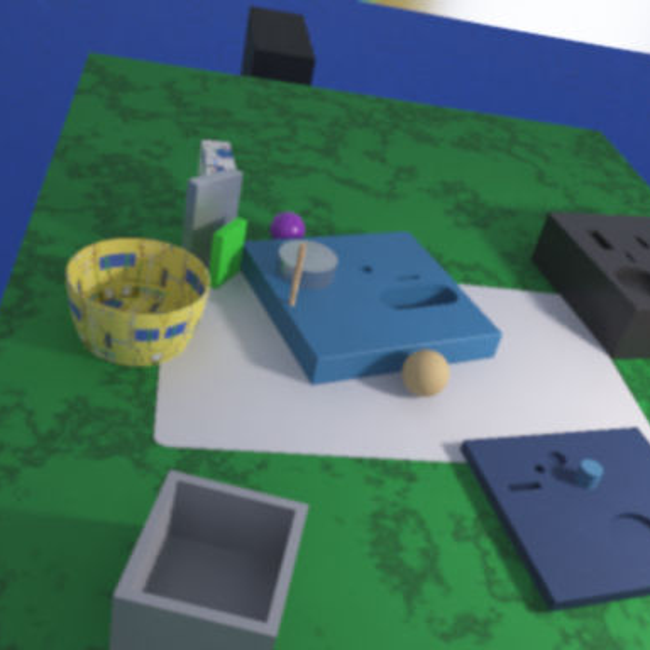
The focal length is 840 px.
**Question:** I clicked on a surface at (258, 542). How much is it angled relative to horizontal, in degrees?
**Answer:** 90

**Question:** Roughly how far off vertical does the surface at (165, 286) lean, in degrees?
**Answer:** 14

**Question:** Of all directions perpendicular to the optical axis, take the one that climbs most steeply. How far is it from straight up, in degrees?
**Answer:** 35

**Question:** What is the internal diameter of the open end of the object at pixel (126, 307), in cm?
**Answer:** 10.9

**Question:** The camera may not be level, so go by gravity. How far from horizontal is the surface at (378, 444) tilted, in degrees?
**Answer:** 0

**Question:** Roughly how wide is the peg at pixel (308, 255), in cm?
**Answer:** 5.4

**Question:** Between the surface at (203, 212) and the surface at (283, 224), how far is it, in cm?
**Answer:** 10.8

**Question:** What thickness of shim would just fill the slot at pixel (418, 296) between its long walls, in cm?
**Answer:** 3.3

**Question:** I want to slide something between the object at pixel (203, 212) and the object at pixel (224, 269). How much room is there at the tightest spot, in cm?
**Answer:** 1.2

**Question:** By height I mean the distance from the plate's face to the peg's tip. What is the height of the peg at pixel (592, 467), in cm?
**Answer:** 1.5

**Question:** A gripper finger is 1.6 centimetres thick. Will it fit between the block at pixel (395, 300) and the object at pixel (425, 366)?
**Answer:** No

